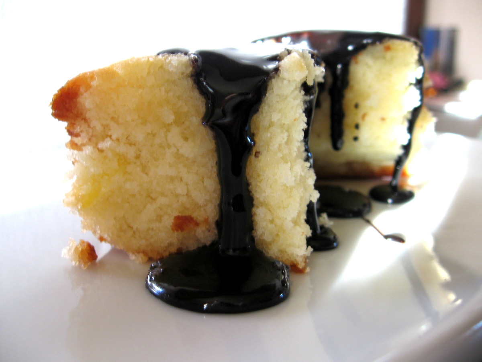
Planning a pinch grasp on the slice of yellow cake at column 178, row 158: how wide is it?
To grasp the slice of yellow cake at column 178, row 158, the gripper must open about 0.06 m.
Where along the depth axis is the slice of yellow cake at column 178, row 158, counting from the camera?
The camera is separated from the slice of yellow cake at column 178, row 158 by 0.12 m.
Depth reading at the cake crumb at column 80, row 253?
The cake crumb at column 80, row 253 appears at a camera distance of 0.12 m.
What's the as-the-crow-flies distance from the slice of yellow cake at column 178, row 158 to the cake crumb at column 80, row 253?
In the real scene, the slice of yellow cake at column 178, row 158 and the cake crumb at column 80, row 253 are separated by 0.03 m, point to point.
